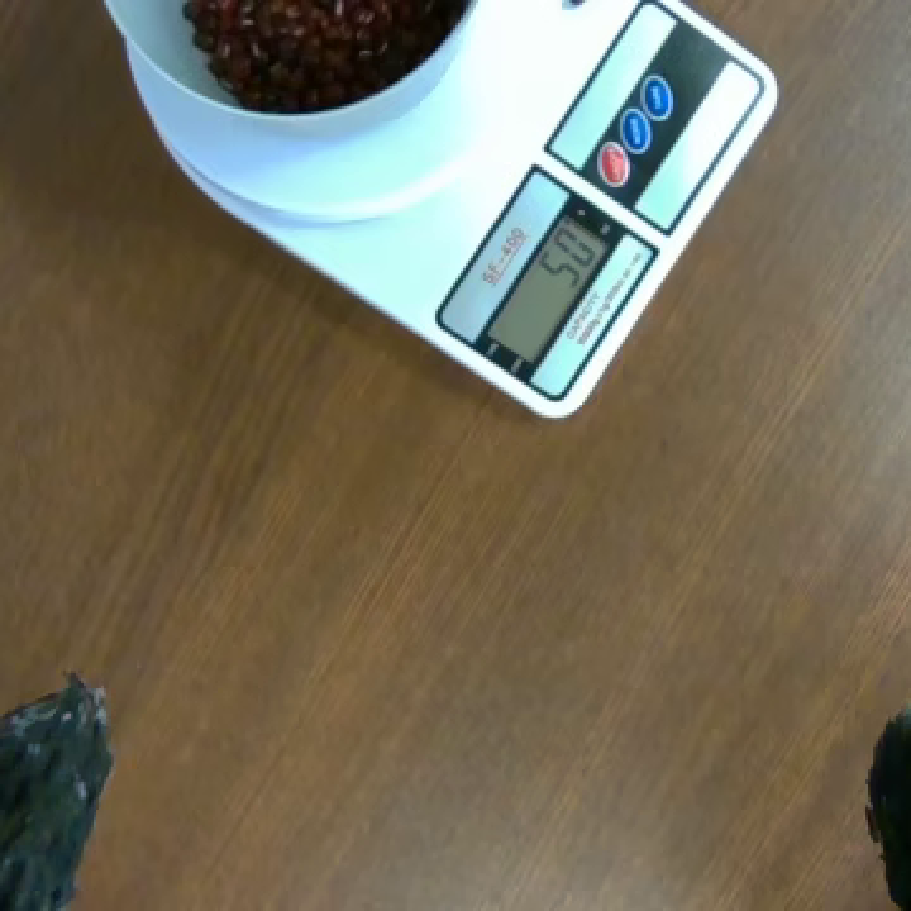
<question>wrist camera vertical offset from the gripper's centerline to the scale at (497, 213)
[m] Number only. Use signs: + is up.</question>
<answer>+0.021</answer>
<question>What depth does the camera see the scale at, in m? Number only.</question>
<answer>0.295</answer>
